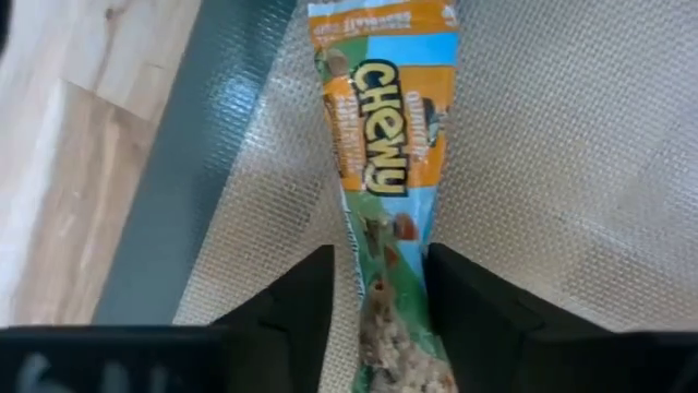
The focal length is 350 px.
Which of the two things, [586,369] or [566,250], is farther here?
[566,250]

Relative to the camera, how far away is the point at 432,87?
8.6cm

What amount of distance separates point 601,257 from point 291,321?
0.375 ft

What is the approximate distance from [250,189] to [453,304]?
2.72 inches

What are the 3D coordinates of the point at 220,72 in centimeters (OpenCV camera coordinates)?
(-3.9, -3.8, 10.6)

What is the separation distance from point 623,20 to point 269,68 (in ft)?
0.353

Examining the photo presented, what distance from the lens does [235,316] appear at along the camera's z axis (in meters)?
0.064

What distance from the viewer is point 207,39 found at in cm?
10.4

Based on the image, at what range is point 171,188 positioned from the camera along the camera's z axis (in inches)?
4.40

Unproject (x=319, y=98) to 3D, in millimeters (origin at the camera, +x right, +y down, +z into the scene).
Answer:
(-10, -31, 108)

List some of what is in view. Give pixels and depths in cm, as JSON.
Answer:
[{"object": "Chewy bar", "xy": [382, 197], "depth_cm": 9.0}]

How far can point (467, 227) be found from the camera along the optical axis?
0.117 metres

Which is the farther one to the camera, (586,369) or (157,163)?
(157,163)

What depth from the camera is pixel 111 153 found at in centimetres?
11.0

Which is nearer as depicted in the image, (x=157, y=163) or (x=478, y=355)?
(x=478, y=355)

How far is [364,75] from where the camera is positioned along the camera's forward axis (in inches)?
3.36

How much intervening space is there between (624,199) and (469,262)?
6.9 centimetres

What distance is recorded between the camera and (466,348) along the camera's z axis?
0.078 metres
